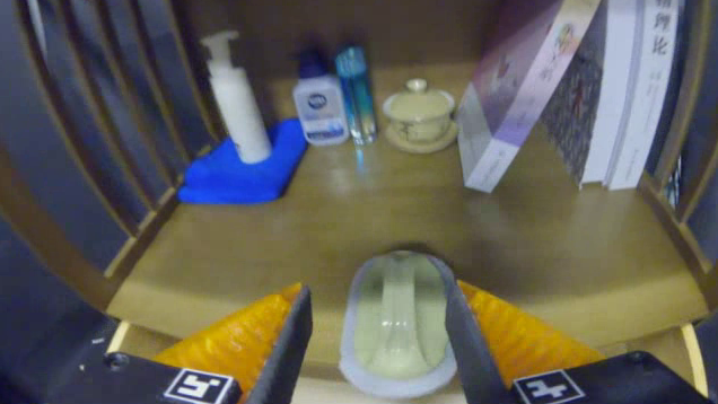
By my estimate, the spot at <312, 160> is 45 centimetres from the camera.
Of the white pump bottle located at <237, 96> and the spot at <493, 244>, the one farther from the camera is the white pump bottle located at <237, 96>.
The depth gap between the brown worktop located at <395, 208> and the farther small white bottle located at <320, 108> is 7 centimetres.
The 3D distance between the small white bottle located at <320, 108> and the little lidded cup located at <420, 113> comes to 13 centimetres.
